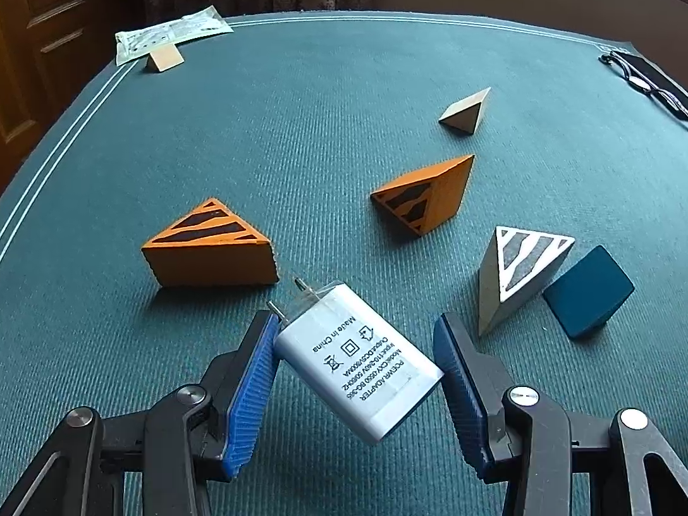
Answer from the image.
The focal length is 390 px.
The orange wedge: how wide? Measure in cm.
4.1 cm

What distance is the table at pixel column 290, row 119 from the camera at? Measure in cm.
27.2 cm

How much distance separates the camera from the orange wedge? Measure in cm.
15.1 cm

